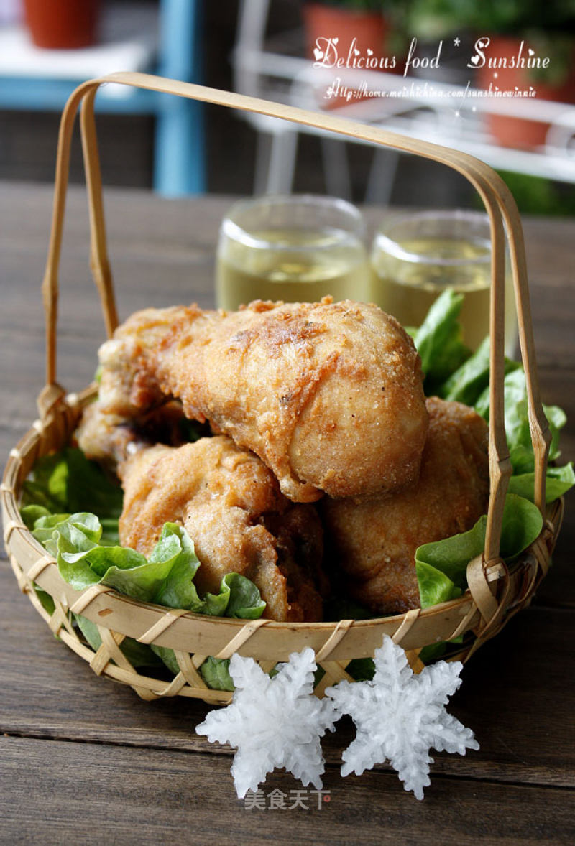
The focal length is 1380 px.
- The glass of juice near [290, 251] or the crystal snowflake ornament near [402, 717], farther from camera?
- The glass of juice.
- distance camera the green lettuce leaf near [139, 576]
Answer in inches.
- 18.5 inches.
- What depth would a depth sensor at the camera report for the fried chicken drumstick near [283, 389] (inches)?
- 19.1 inches.
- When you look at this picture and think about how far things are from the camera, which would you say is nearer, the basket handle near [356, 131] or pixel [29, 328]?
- The basket handle near [356, 131].
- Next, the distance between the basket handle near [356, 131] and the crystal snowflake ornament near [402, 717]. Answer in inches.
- 7.8 inches.
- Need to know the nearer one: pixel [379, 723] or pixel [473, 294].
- Pixel [379, 723].
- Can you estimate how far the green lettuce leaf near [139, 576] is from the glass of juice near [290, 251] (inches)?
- 10.0 inches.
